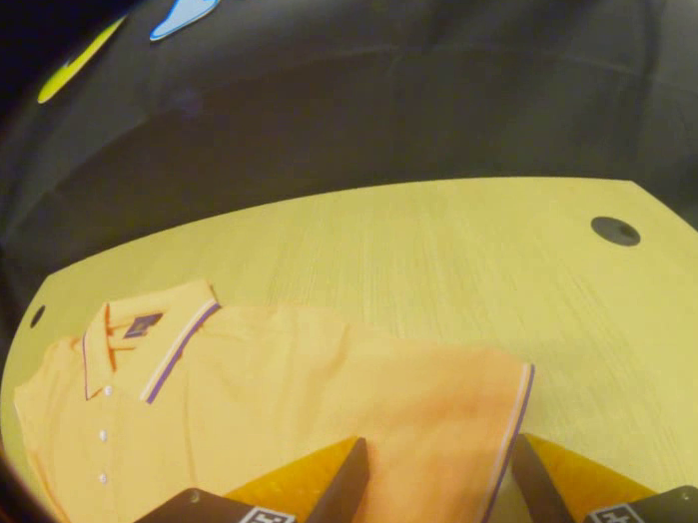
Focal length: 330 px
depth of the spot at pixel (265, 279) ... 25.1 centimetres
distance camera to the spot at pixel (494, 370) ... 14.3 centimetres
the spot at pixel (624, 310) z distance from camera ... 14.9 centimetres
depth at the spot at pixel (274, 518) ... 6.1 centimetres
